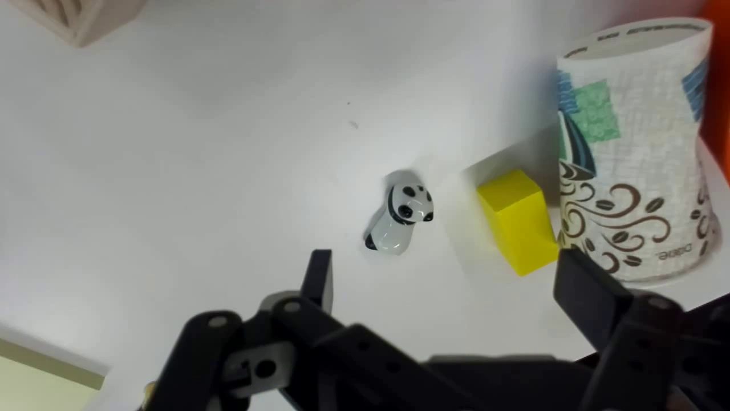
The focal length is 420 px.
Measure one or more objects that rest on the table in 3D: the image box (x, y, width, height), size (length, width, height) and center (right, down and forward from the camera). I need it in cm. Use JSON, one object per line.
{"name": "panda figurine", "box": [365, 184, 68, 71], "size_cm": [4.9, 2.4, 2.2], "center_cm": [2.0, 0.8, 25.4]}

